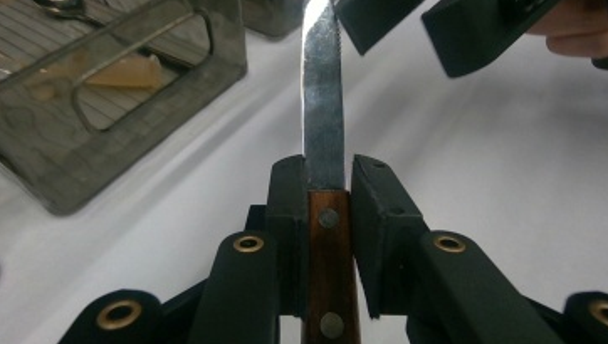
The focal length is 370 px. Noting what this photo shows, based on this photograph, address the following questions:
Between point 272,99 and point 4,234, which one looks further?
point 272,99

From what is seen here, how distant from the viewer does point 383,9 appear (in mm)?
152

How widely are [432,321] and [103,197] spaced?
0.177m

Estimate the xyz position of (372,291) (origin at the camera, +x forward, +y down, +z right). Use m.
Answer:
(0.079, 0.026, 0.015)

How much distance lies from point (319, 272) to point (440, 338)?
0.032 m

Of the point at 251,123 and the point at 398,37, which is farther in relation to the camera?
the point at 398,37

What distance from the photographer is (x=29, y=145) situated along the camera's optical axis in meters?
0.145

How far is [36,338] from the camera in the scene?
0.146 metres

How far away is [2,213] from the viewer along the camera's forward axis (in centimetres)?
17.9

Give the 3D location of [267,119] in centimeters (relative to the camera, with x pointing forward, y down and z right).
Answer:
(22.7, -3.3, -2.3)

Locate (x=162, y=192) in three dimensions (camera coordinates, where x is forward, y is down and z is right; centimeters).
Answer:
(19.1, 1.1, -7.5)

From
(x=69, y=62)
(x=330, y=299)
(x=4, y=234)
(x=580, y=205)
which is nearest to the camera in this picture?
(x=330, y=299)

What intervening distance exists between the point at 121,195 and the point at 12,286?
5.9 cm

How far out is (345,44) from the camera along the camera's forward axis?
27.9cm

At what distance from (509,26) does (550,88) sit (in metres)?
0.194

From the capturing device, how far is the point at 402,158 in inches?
8.32

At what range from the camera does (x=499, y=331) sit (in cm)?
4.9

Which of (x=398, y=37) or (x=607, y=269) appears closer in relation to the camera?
(x=607, y=269)

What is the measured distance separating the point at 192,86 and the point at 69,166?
0.257 feet

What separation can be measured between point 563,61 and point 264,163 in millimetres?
243

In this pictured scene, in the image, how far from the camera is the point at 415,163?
20.9cm

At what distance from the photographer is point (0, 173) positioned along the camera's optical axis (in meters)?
0.194

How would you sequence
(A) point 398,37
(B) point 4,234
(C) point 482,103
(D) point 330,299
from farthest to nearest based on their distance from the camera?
(A) point 398,37
(C) point 482,103
(B) point 4,234
(D) point 330,299
